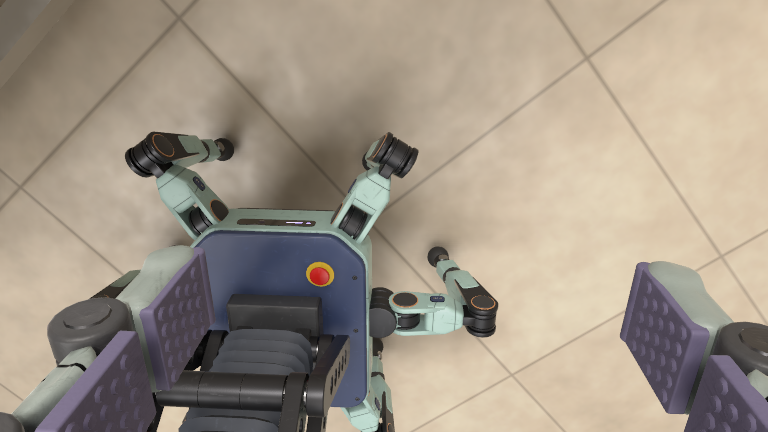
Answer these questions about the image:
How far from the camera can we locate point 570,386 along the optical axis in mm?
1347

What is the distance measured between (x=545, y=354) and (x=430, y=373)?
0.939 feet

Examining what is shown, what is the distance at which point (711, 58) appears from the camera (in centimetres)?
99.8

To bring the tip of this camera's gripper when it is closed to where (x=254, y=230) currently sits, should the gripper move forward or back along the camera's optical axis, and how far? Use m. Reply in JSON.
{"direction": "forward", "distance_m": 0.749}

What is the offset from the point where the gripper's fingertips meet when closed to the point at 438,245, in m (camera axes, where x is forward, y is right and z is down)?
(1.060, 0.114, 0.047)

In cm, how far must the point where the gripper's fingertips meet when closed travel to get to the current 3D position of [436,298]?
85.6

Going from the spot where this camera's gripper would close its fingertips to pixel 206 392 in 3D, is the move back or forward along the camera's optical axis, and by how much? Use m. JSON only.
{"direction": "forward", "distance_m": 0.514}

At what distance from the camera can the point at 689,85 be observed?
1021 mm

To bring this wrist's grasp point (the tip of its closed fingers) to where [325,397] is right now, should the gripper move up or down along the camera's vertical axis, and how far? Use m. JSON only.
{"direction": "down", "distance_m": 0.202}

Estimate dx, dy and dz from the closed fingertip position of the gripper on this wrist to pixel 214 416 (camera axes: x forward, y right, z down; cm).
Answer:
(56.0, -22.9, 24.2)

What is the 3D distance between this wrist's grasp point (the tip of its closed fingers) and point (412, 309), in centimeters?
83.3

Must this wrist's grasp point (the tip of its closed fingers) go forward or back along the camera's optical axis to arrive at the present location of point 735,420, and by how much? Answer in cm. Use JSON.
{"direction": "back", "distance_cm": 4.7}

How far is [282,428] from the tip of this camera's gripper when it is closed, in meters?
0.54

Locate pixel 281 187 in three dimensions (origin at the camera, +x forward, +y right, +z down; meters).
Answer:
(1.160, -0.221, -0.062)

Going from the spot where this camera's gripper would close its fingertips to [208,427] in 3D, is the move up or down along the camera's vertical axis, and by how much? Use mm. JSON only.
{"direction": "down", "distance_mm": 252}

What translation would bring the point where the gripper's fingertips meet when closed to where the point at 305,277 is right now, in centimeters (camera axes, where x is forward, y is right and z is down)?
(76.8, -14.0, 8.5)

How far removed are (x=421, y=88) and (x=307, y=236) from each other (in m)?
0.39

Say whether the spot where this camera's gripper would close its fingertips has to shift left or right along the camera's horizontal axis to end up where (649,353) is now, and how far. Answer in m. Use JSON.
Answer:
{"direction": "right", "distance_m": 0.052}

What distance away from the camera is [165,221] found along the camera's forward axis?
1212 mm

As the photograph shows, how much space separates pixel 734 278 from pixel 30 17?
1398mm
